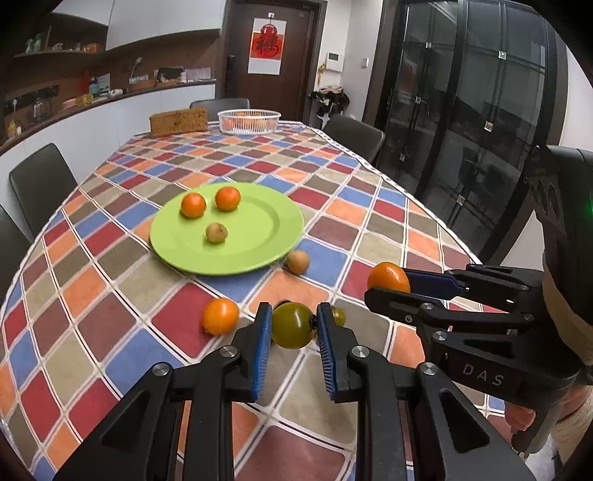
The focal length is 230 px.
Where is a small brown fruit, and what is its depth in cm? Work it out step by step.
Position in the image: (297, 259)
Endpoints: (286, 262), (310, 262)
Apparent size = 310 − 286 = 24 px
True size ≈ 2.6 cm
Distance = focal length × true size ÷ apparent size = 230 × 2.6 ÷ 24 = 24.9 cm
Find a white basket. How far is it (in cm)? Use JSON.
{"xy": [250, 121], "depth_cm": 70.4}
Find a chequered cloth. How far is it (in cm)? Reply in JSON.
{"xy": [118, 313], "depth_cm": 18.3}
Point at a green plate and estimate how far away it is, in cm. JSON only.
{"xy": [264, 228], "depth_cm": 31.3}
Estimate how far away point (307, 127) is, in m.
0.97
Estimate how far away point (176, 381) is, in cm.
6.7
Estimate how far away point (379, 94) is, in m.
1.45
